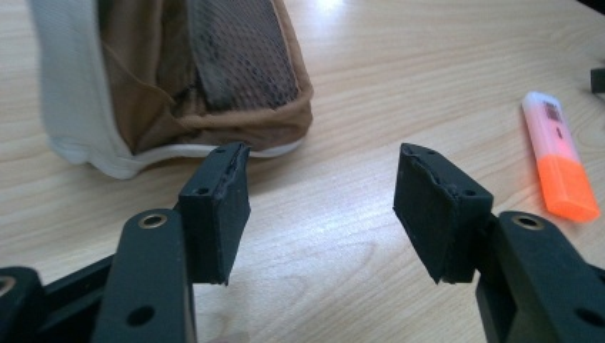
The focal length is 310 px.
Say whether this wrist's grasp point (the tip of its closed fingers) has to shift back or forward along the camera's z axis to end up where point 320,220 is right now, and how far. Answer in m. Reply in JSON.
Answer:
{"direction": "forward", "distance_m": 0.045}

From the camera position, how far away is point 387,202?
0.563 feet

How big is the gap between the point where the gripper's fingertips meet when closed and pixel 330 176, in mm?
64

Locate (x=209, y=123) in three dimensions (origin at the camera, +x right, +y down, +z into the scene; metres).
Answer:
(-0.040, -0.021, 0.132)

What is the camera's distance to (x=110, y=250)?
5.14 inches

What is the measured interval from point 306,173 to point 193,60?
0.08 m

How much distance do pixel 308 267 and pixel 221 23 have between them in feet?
0.43

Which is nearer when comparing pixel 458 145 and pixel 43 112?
pixel 43 112

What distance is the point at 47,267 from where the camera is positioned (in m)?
0.12

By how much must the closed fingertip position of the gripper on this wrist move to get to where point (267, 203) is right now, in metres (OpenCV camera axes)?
(-0.028, 0.014, 0.046)

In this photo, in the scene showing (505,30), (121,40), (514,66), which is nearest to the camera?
(121,40)

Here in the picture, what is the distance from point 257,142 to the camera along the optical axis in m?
0.15

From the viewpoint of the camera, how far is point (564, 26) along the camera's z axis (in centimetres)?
39.4

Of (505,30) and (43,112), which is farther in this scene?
(505,30)

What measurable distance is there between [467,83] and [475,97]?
1.9 cm

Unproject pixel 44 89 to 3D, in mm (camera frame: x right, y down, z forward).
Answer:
(-90, -29, 107)

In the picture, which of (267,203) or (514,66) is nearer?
(267,203)

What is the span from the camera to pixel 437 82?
257mm

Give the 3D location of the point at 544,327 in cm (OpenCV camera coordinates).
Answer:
(3.8, 2.5, 4.9)

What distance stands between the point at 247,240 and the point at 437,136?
14.9cm

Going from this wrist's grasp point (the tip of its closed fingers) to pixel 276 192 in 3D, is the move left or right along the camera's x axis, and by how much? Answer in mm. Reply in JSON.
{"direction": "left", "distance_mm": 24}

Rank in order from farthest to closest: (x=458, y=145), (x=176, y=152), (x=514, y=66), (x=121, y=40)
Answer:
(x=514, y=66) → (x=458, y=145) → (x=176, y=152) → (x=121, y=40)

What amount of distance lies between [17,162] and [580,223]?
0.31 meters

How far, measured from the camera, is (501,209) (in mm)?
183

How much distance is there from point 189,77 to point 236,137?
3.6 cm

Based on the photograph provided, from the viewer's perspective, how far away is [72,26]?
90 mm

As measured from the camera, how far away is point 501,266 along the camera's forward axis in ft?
0.23
